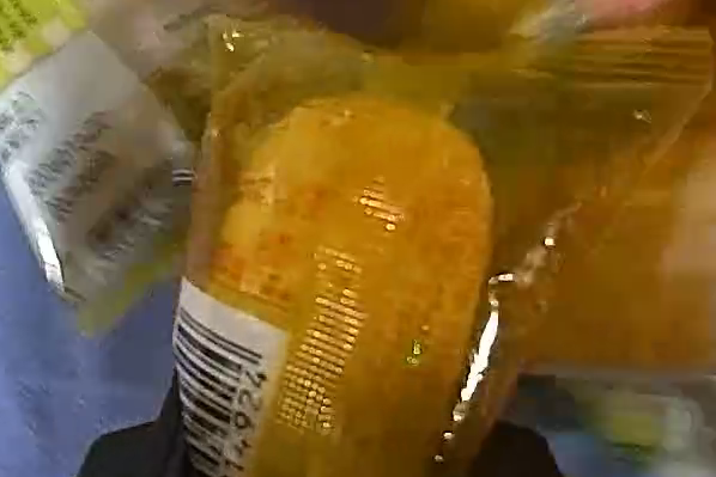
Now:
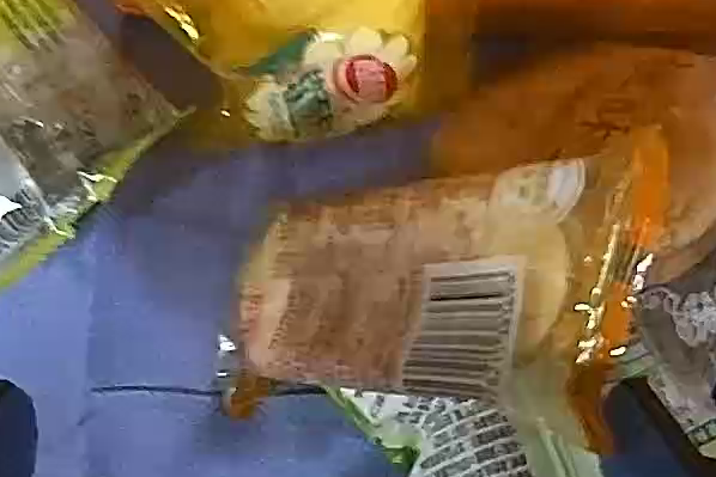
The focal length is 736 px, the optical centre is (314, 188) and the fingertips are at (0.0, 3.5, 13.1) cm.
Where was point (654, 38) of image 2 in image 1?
out of view
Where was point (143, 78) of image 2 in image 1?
[312, 17]
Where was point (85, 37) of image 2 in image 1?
out of view
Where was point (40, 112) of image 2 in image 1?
[193, 57]
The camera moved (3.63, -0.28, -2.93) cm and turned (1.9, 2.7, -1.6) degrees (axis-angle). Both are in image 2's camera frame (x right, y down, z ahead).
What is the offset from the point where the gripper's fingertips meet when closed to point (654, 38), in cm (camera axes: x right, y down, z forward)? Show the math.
Same point in image 1: out of view, so can't triangulate
Depth by eye ≈ 20.2 cm
Right of the camera ≈ 10.3 cm
Down from the camera ≈ -4.5 cm
From the fingertips = (right, down, depth) − fingertips = (10.3, -4.5, 20.2) − (0.0, 3.5, 13.1) = (10.3, -8.0, 7.1) cm
Between the fingers? no
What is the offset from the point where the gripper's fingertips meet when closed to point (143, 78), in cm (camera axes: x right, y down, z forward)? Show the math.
Same point in image 1: (312, 17)
Lens distortion: small
With the camera's turn undone = (312, 17) rotated by (-1.9, -2.7, 1.6) degrees = (282, 42)
Shift in x = 282 − 143 = 139 px
Pixels from centre = 282 − 314 = -32 px
Depth = (focal length × move right − pixels from centre × move ahead) ÷ shift = (736 × 3.63 − (-32) × (-2.93)) ÷ 139 = (2671.68 − 93.76) ÷ 139 = 2577.92 ÷ 139 = 18.5 cm
Right of the camera ≈ -4.5 cm
Down from the camera ≈ -2.9 cm
From the fingertips = (right, down, depth) − fingertips = (-4.5, -2.9, 18.5) − (0.0, 3.5, 13.1) = (-4.5, -6.4, 5.4) cm
Between the fingers? no
